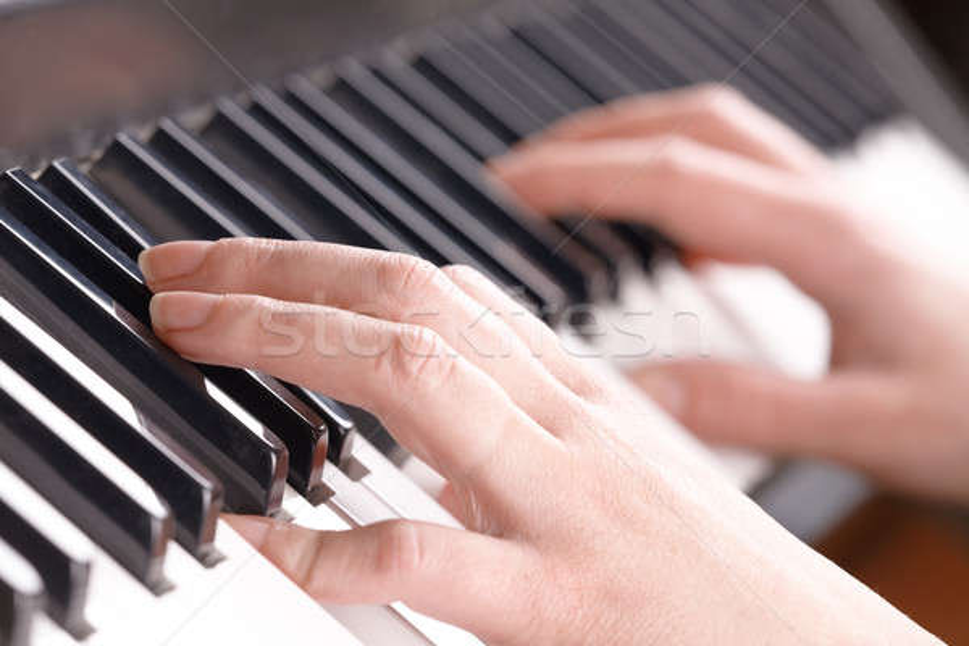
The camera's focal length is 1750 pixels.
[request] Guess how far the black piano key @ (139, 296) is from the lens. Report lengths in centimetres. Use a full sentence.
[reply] The black piano key @ (139, 296) appears at a camera distance of 33.6cm.
